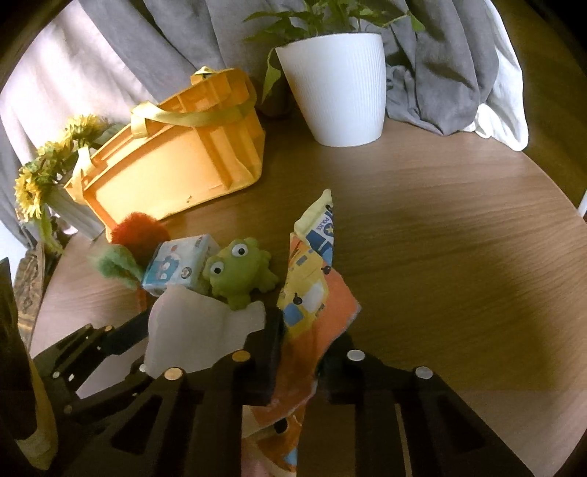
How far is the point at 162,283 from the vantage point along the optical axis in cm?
16.9

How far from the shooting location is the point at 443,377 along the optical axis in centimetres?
10.0

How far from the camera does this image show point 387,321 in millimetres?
133

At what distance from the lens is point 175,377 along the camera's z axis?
6.4 cm

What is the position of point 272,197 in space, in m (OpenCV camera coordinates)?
(-0.026, -0.060, 0.242)

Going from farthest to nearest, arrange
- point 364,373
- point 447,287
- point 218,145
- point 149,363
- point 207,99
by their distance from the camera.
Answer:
point 218,145
point 207,99
point 447,287
point 149,363
point 364,373

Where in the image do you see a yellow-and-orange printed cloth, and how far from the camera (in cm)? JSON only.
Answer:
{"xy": [312, 293], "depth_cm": 10.8}

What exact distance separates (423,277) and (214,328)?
15.3cm

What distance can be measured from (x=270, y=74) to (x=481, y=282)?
0.952 feet

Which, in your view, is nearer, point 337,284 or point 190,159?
point 337,284

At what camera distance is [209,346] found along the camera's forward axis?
0.133m

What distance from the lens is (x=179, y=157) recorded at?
0.220 meters

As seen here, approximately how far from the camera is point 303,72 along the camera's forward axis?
199 millimetres

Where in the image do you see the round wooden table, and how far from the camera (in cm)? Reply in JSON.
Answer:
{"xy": [458, 239], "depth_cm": 15.3}

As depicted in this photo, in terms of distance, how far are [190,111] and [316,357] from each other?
0.747 feet

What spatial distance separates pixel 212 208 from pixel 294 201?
0.107 m

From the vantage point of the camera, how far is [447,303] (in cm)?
12.7

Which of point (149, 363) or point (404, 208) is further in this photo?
point (404, 208)

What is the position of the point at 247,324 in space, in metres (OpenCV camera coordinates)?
(-0.035, 0.051, 0.152)
